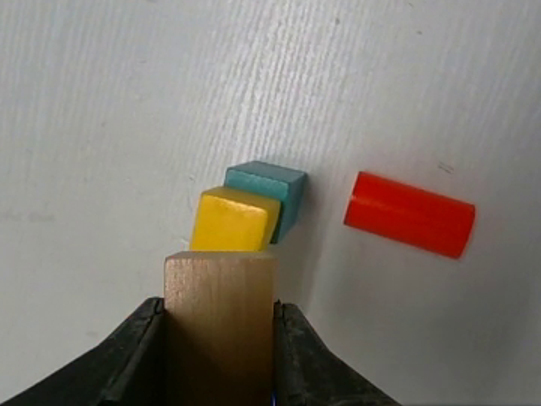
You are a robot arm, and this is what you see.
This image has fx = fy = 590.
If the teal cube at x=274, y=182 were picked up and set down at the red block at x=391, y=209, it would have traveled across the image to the right.
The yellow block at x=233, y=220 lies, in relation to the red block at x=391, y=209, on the left side of it in the image.
